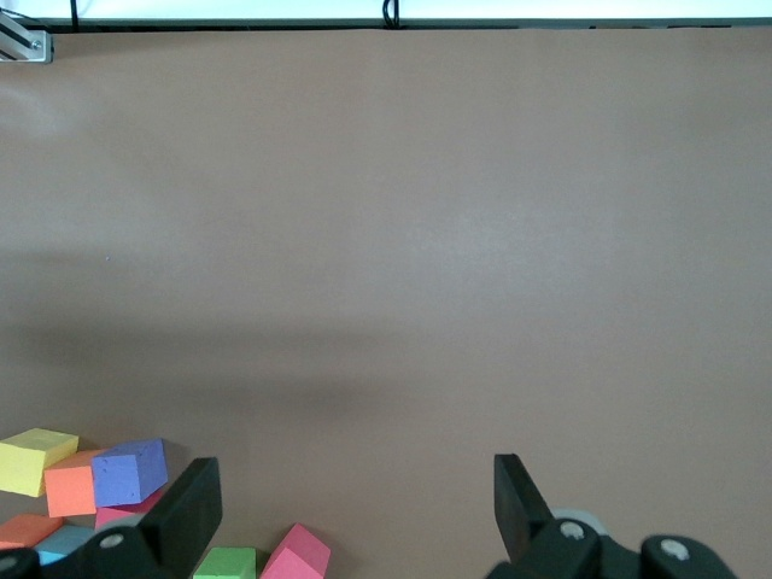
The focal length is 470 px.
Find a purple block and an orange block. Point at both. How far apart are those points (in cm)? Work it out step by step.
Purple block: pixel (129, 471), depth ≈ 55.8 cm
Orange block: pixel (68, 477), depth ≈ 56.2 cm
Difference across the image ≈ 7.8 cm
Depth difference = 56.2 - 55.8 = 0.4 cm
Total distance = sqrt(difference across the image^2 + depth difference^2) = sqrt(7.8^2 + 0.4^2) = 7.8 cm
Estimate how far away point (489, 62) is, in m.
0.596
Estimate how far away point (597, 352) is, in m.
0.595
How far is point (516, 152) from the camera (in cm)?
59.6
